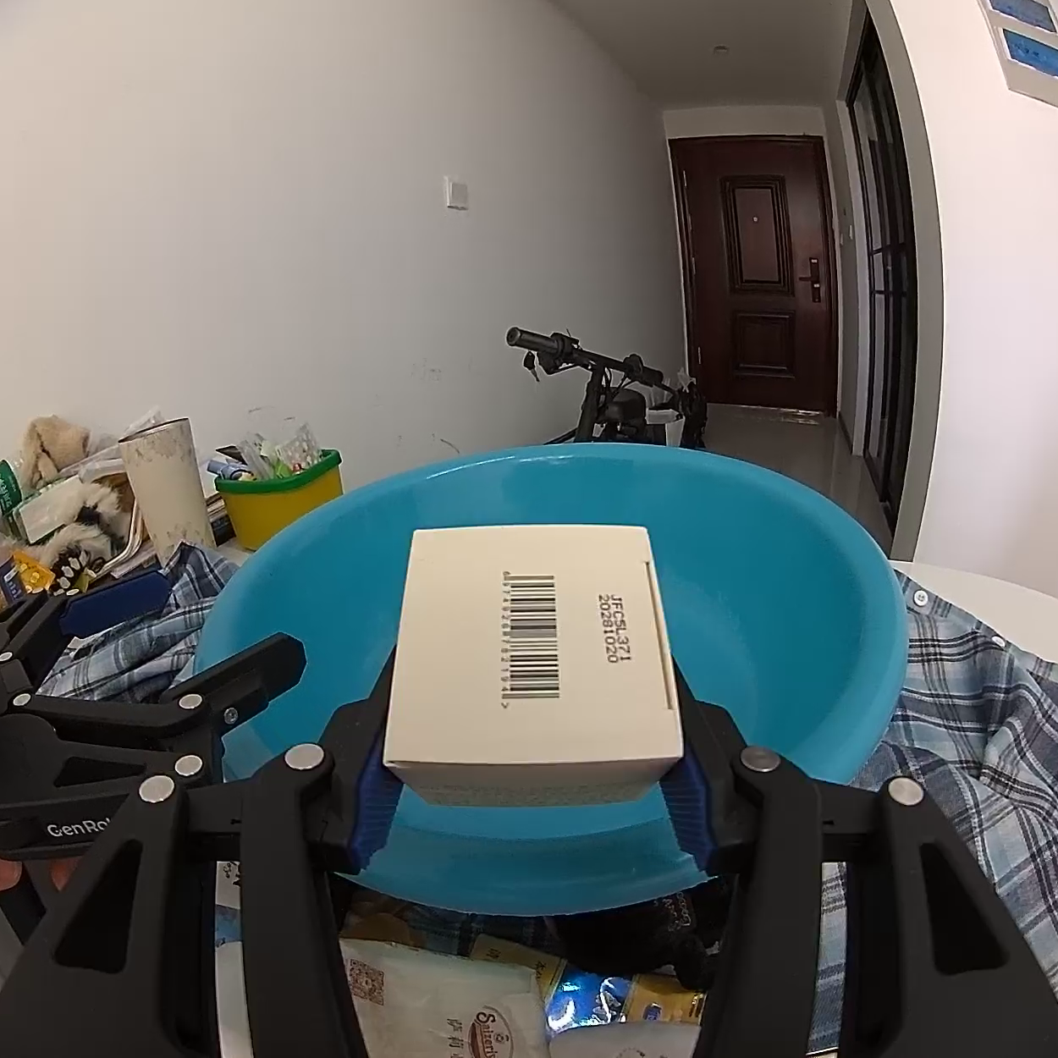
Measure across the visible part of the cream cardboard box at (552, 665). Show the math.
Real span ≈ 4.9 cm
Edges: (395, 665), (671, 665)
Span in the image = 671 − 395 = 276 px
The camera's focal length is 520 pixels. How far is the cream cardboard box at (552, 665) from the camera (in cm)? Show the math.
Distance from the camera = focal length × real span / span in the image = 520 × 4.9 / 276 = 9.2 cm
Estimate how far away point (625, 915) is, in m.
0.132
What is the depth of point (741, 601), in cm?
29.9
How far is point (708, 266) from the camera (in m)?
3.384
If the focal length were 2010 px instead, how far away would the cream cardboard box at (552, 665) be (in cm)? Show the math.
Distance from the camera = focal length × real span / span in the image = 2010 × 4.9 / 276 = 35.7 cm
